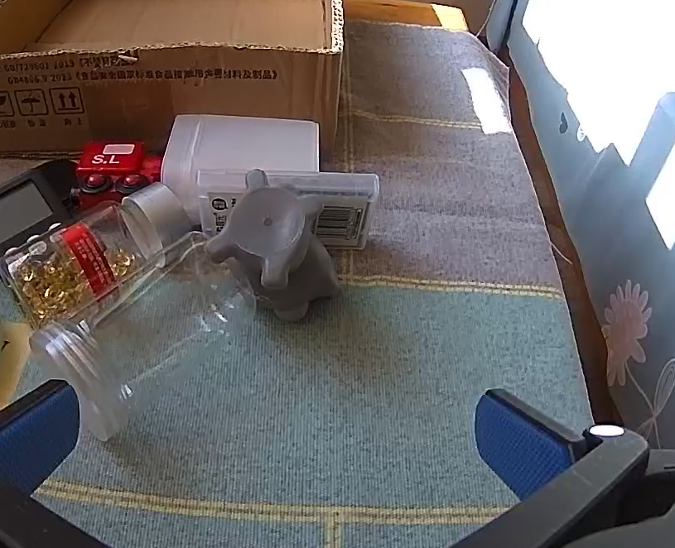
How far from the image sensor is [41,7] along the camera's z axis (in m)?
0.45

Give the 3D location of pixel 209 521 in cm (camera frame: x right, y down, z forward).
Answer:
(-5.0, 10.0, 22.9)

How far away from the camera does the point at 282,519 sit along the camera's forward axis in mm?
234

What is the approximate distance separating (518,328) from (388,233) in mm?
91

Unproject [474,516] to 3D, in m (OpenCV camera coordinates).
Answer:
(0.059, 0.101, 0.240)

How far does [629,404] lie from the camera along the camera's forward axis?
2.488ft

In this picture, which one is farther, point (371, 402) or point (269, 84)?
point (269, 84)

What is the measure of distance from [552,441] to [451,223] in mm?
263

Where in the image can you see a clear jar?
[142,334]

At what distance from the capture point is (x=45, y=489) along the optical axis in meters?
0.23

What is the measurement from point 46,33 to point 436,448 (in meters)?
0.45

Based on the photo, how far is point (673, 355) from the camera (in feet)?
2.21

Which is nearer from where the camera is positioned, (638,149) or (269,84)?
(269,84)

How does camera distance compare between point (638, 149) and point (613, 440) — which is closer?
point (613, 440)

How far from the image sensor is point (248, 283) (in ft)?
0.87

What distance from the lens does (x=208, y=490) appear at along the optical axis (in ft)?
0.79

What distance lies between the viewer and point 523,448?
0.378 feet

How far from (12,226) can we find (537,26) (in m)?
1.19
